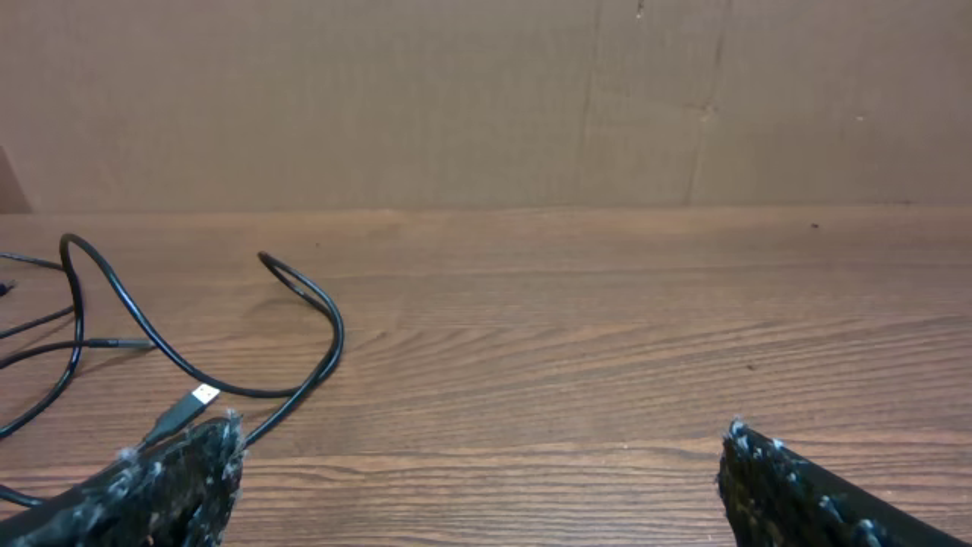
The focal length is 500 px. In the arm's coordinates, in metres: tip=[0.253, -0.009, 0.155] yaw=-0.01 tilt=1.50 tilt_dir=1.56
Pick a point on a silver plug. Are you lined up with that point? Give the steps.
Silver plug: at (204, 398)
Spot straight below the gripper: below the image
Gap right in the image ≈ -0.183 m
Gap up in the image ≈ 0.173 m
Image right, in the arm's axes = (cos(yaw), sin(yaw)) = (cos(-0.01), sin(-0.01)) = (1.000, -0.010)
Image up, in the arm's axes = (-sin(yaw), cos(yaw)) = (0.010, 1.000)
Move = gap right · image right + gap up · image up = -0.183 · (1.000, -0.010) + 0.173 · (0.010, 1.000) = (-0.181, 0.175) m
New position = tip + move = (0.253, -0.009) + (-0.181, 0.175) = (0.072, 0.166) m
Distance to move = √((-0.181)² + 0.175²) = 0.252 m
Lined up (within 0.02 m)? 0.252 ≥ 0.02, so no
